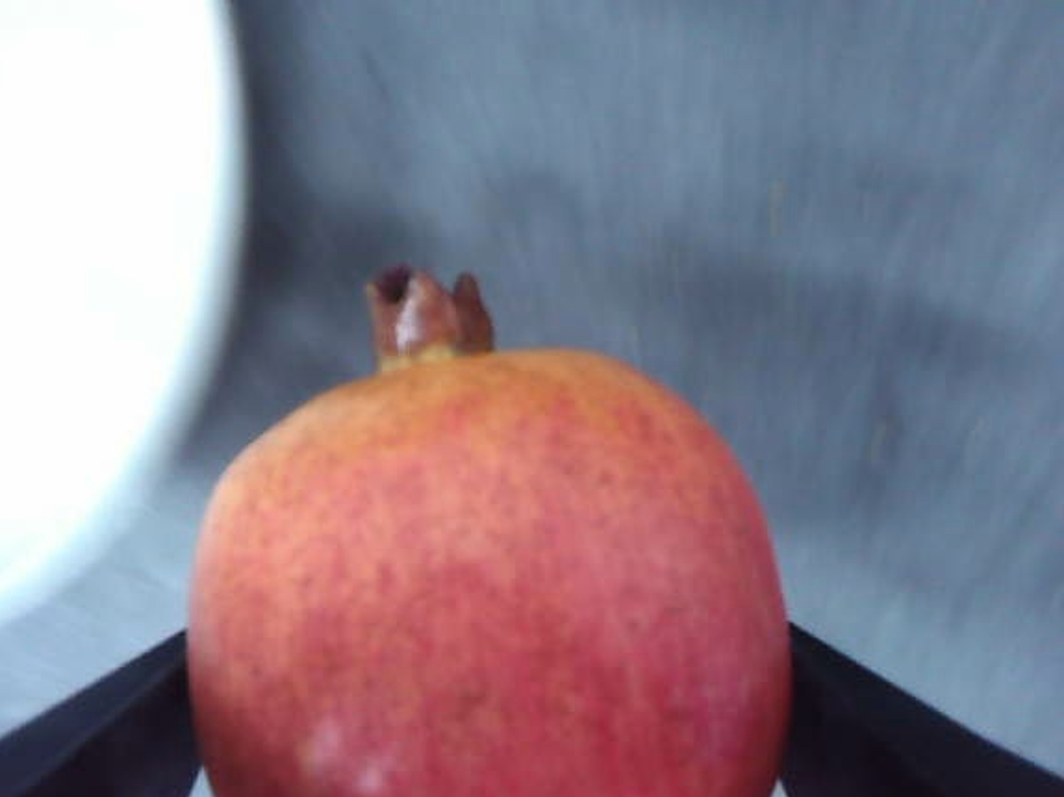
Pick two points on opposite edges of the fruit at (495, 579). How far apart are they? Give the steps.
Actual size ≈ 6.5 cm
Edges: (195, 579), (775, 579)
Size in the image = 775 - 195 = 580 px
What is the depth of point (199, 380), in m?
0.17
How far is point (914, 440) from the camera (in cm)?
15.7
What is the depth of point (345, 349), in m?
0.17
